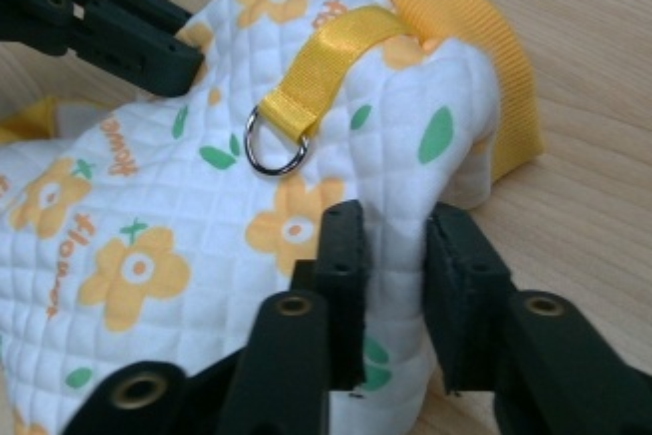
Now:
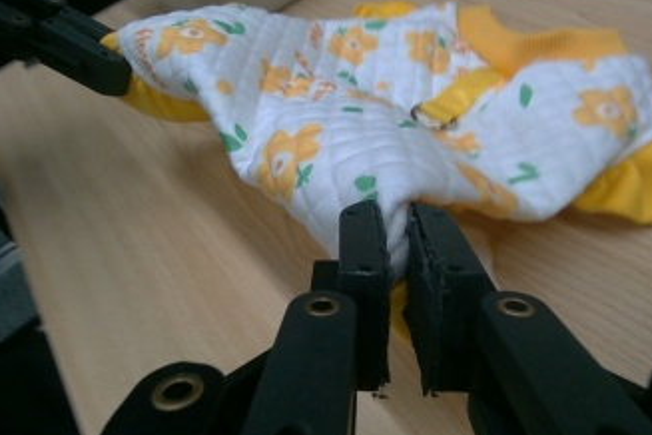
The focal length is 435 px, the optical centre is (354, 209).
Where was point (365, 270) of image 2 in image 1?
on the gripper
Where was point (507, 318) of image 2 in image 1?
on the gripper
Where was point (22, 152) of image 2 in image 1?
out of view
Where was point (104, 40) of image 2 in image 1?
moved
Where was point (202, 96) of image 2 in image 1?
moved
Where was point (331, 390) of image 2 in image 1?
on the gripper
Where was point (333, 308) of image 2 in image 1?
on the gripper
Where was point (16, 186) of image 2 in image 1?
out of view
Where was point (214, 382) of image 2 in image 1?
on the gripper
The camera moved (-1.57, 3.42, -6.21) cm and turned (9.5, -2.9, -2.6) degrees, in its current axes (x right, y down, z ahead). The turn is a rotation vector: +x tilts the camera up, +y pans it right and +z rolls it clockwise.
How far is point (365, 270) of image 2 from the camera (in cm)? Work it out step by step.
Match in image 1: it moves with the camera, so can't triangulate
Estimated depth ≈ 7.7 cm
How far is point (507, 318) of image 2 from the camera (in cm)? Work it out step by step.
Match in image 1: it moves with the camera, so can't triangulate
Estimated depth ≈ 6.5 cm
